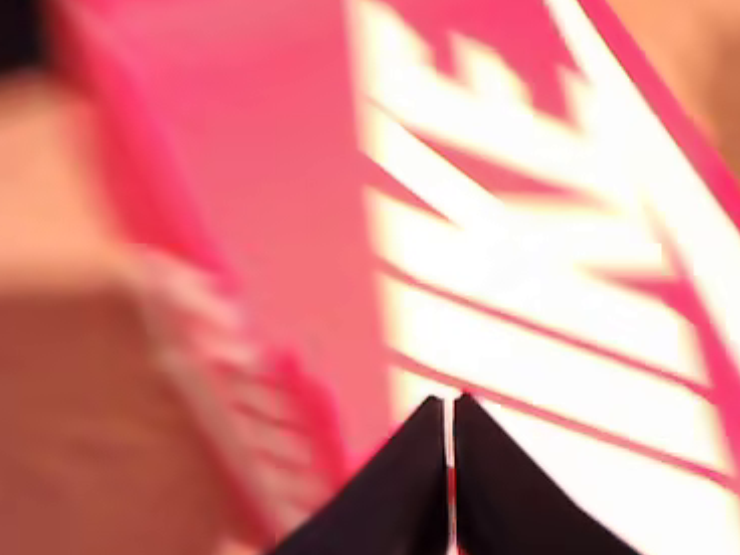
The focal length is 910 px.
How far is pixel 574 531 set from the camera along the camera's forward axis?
0.297 feet

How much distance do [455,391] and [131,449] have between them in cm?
15.3

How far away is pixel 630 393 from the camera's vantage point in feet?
1.013

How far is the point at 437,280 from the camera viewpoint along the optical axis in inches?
12.04

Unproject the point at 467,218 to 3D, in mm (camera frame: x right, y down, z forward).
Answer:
(34, -21, 319)

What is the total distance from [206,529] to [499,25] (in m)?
0.233

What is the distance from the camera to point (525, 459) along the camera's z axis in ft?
0.354

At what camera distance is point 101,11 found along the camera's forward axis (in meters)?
0.306

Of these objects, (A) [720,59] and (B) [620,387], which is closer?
(B) [620,387]

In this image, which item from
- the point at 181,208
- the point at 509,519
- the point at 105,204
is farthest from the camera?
the point at 105,204

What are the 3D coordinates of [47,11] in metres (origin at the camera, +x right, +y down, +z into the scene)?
(-0.153, -0.127, 0.439)

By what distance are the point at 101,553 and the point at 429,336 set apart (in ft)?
0.529

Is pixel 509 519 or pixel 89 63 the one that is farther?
pixel 89 63

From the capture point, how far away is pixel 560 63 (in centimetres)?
36.1

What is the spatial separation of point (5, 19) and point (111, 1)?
0.151m

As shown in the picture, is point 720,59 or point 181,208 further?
point 720,59

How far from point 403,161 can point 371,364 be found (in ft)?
0.252

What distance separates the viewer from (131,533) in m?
0.365

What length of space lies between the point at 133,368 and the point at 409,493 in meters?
0.307

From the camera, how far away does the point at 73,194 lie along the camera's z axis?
41.3 cm

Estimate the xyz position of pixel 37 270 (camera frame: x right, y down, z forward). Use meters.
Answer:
(-0.140, -0.003, 0.397)

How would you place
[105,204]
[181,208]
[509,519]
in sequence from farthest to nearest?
1. [105,204]
2. [181,208]
3. [509,519]

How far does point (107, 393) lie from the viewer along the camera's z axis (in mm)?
384
